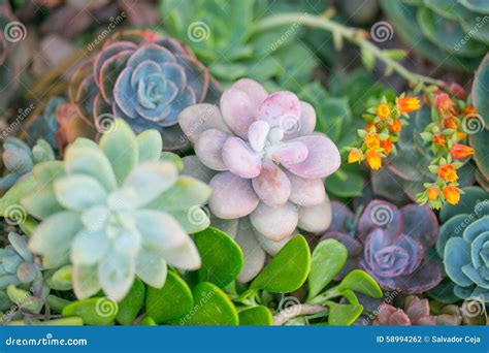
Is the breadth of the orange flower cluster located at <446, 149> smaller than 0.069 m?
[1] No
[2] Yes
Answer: [2]
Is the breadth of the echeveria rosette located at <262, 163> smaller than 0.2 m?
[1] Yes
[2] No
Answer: [1]
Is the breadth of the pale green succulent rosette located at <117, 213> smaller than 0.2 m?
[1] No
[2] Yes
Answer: [2]
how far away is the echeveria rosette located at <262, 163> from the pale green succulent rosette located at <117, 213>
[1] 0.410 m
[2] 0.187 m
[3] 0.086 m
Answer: [3]
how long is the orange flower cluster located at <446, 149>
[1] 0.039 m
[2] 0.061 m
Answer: [2]
